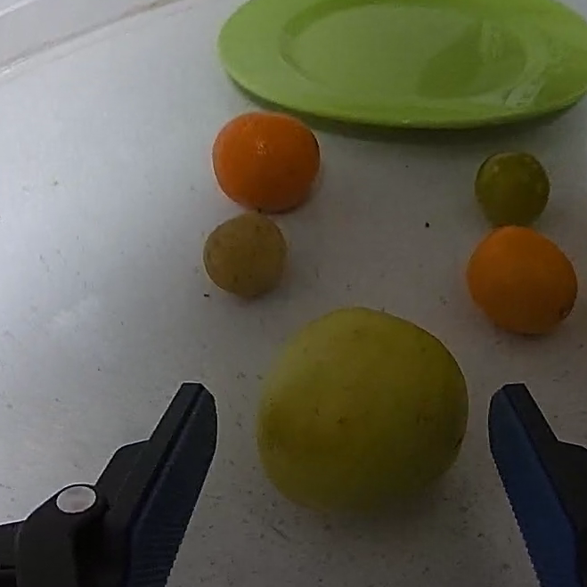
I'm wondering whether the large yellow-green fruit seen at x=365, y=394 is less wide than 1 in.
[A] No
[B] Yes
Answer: A
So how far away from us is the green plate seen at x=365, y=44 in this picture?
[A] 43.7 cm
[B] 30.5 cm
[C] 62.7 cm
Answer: B
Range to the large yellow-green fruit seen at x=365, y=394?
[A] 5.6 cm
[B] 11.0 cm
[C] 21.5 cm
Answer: B
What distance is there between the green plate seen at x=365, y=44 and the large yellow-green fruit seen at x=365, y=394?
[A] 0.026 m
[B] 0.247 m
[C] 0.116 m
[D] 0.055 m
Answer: B
